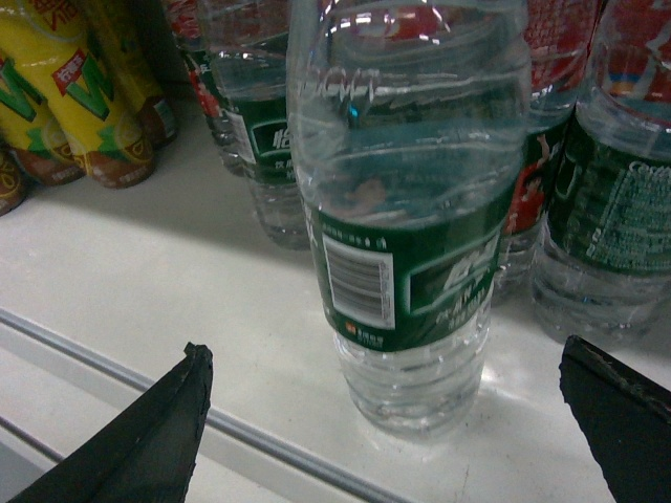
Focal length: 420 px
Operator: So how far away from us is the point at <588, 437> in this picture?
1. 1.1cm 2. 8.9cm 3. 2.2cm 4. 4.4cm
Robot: 2. 8.9cm
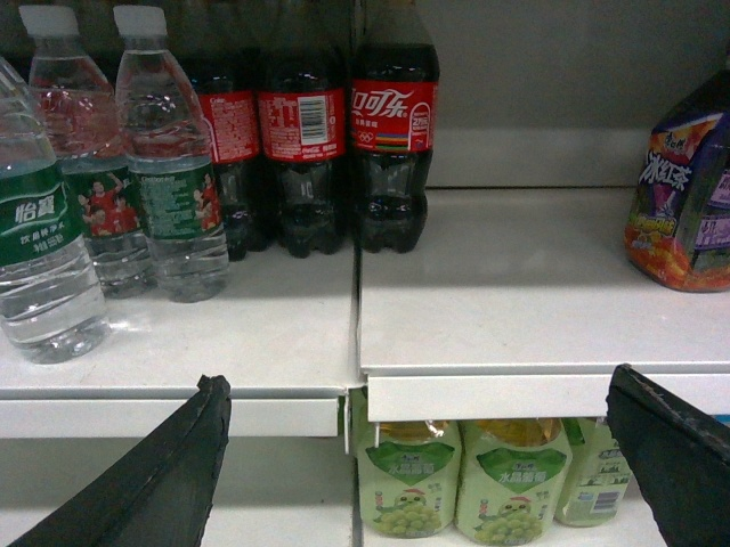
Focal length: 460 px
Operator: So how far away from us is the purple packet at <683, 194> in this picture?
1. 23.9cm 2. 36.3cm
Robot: 2. 36.3cm
